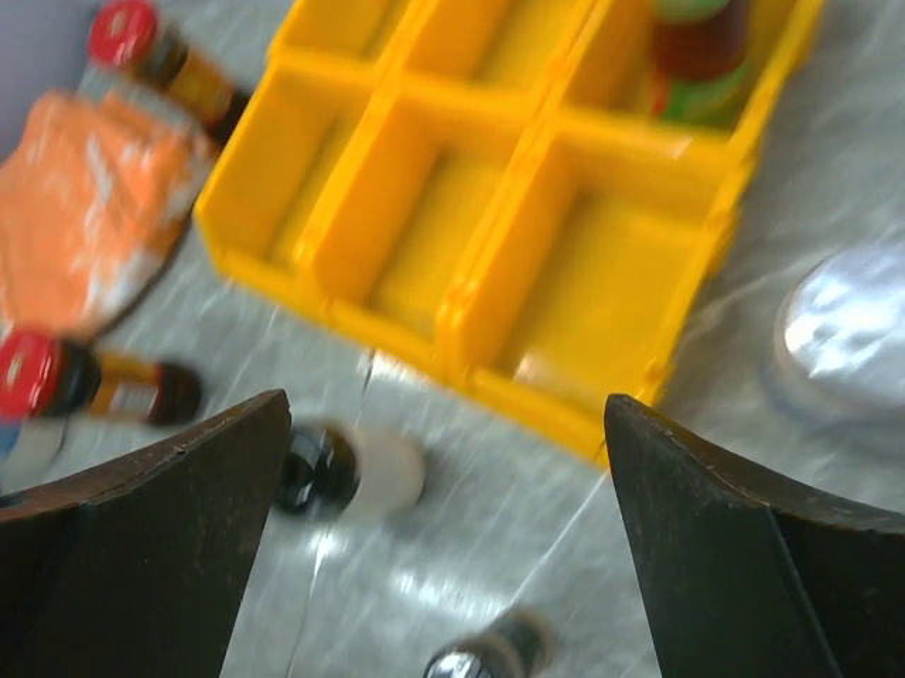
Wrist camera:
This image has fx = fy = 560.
[INFO] the small dark bottle located at [51, 377] depth from viewpoint: 36.8 cm
[INFO] the small dark bottle located at [51, 377] side relative to gripper (left/right): left
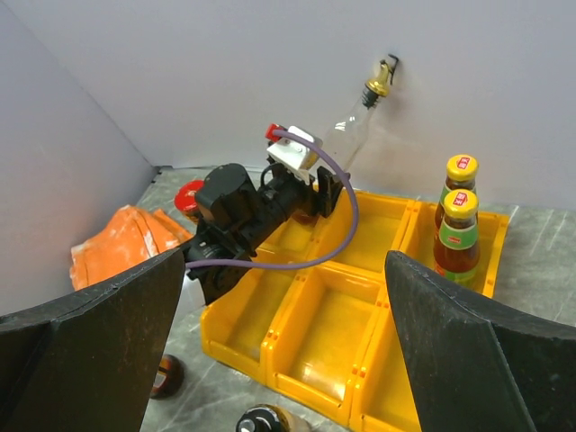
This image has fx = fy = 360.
[INFO] the bottle located at [456, 247] depth from viewpoint: 40.1 cm
[INFO] the bottle located at [456, 247] side relative to gripper (left/right): right
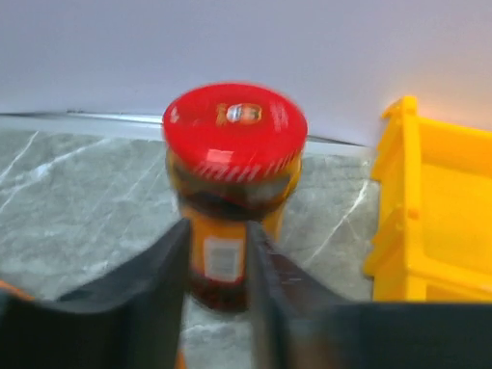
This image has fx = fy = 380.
[INFO] the jar depth from viewpoint: 15.8 cm
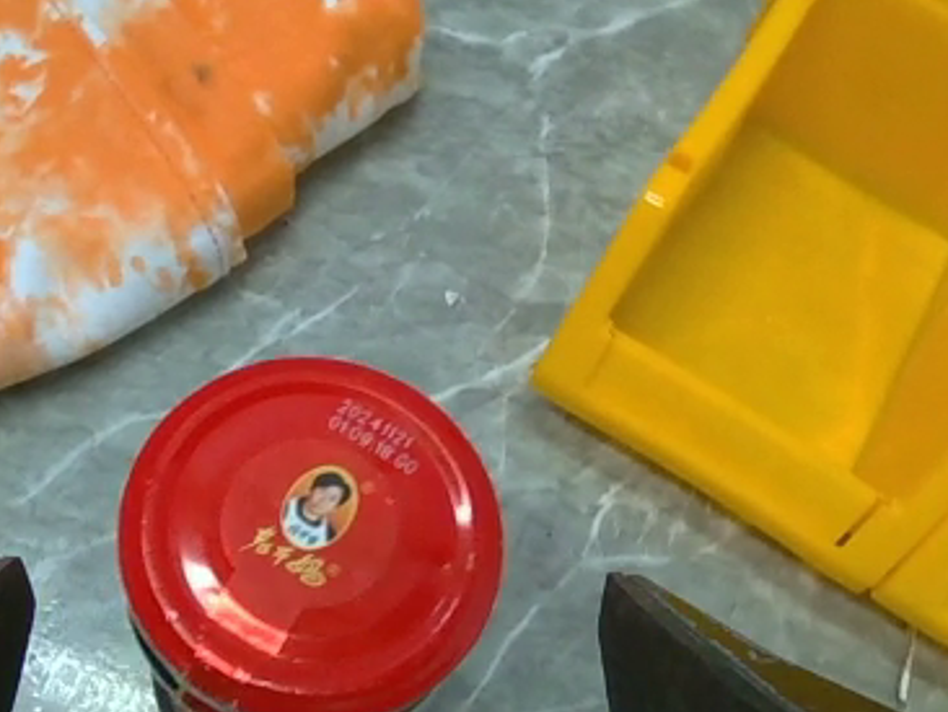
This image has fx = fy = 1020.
[INFO] the red-capped jar depth from viewpoint: 17.4 cm
